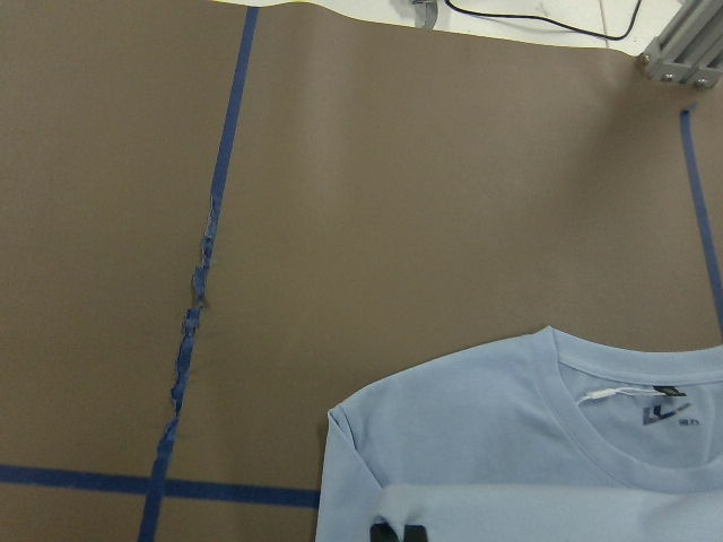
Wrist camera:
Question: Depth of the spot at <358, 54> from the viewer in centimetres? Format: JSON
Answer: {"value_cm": 46.7}

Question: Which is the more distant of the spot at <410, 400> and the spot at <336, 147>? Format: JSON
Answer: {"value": "spot at <336, 147>"}

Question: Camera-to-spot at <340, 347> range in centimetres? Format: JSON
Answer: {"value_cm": 36.8}

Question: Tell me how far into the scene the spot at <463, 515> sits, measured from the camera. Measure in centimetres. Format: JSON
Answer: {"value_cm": 24.4}

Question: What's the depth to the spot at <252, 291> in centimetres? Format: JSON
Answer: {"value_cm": 37.7}

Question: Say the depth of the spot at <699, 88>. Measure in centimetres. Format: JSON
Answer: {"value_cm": 48.9}

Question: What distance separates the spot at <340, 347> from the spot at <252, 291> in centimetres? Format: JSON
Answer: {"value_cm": 7.5}

